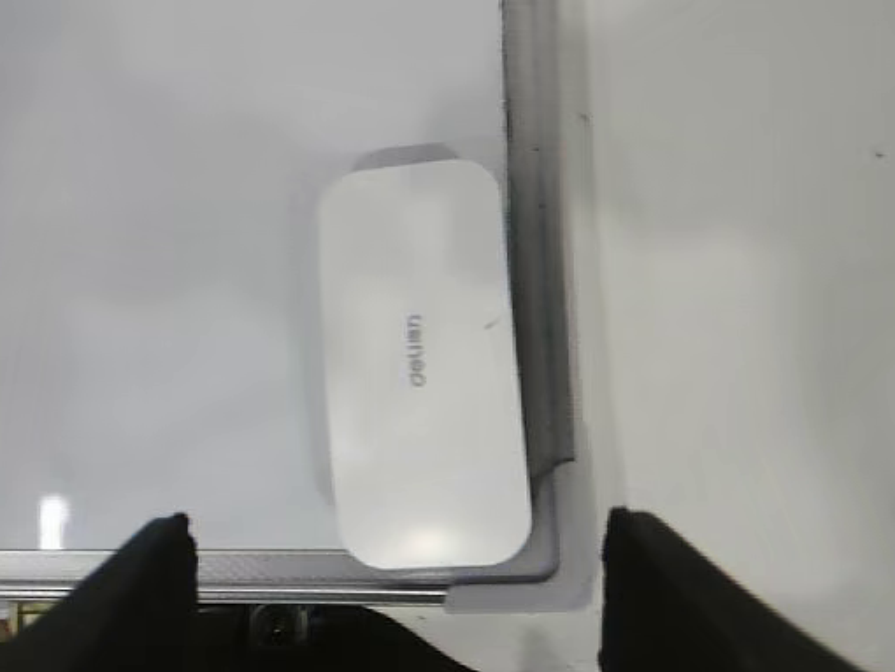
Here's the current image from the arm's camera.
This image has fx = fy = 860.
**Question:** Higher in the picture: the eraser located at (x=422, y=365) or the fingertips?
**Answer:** The eraser located at (x=422, y=365).

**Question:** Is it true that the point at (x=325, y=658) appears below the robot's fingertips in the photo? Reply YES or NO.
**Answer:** YES.

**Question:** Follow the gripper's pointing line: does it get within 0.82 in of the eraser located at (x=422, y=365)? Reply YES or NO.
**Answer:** NO.

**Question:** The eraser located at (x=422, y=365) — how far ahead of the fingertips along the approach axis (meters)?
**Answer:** 0.16

